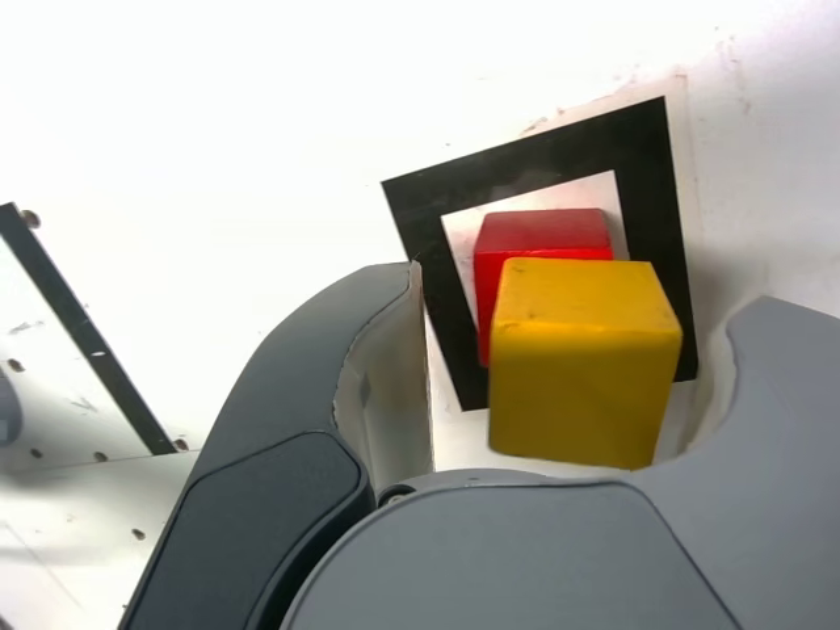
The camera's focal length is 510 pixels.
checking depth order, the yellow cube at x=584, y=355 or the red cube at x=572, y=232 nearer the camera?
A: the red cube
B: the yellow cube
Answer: B
